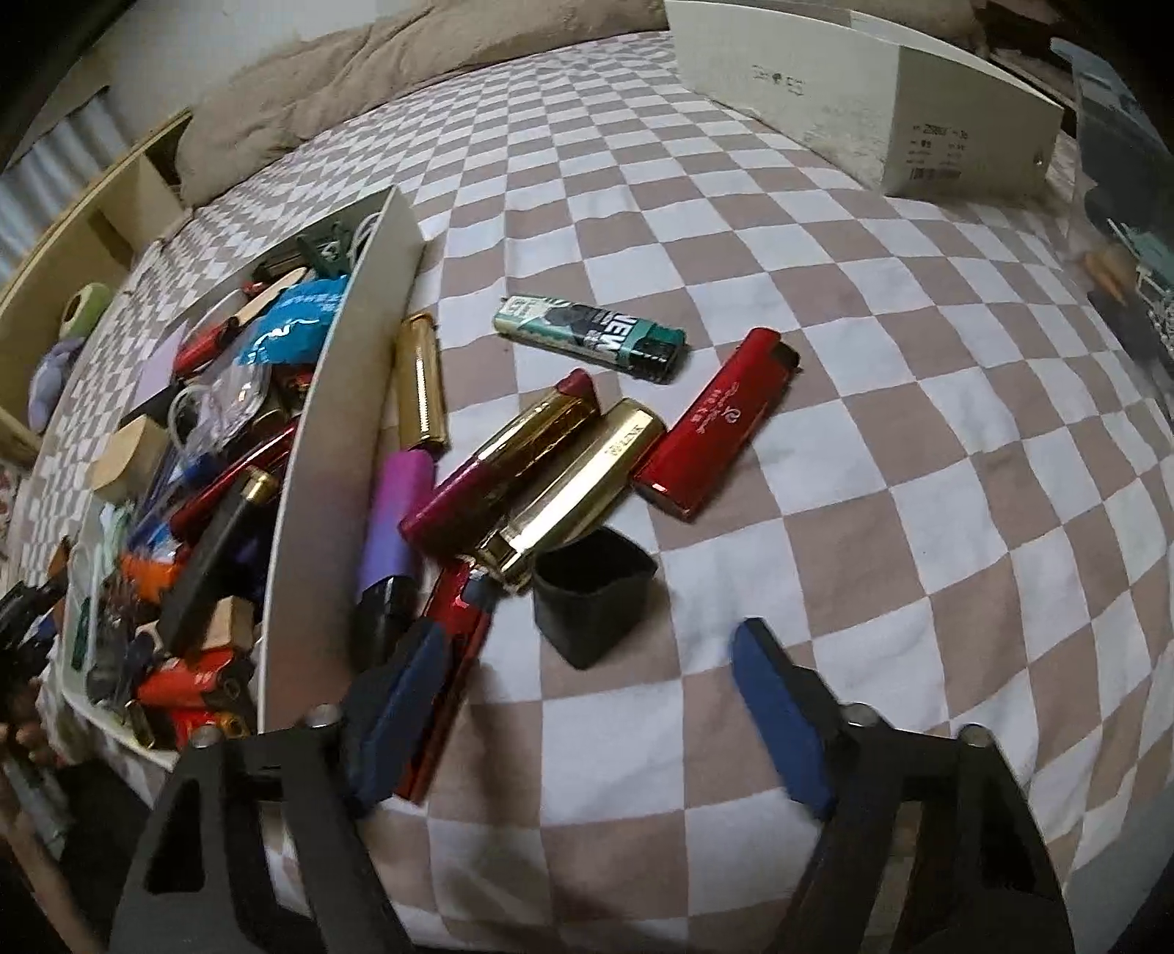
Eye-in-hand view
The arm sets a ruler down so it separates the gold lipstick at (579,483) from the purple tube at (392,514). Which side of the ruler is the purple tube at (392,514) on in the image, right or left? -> Left
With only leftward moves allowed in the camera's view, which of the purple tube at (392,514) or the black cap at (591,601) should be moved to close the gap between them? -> The black cap
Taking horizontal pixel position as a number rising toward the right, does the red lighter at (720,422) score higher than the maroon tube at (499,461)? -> Yes
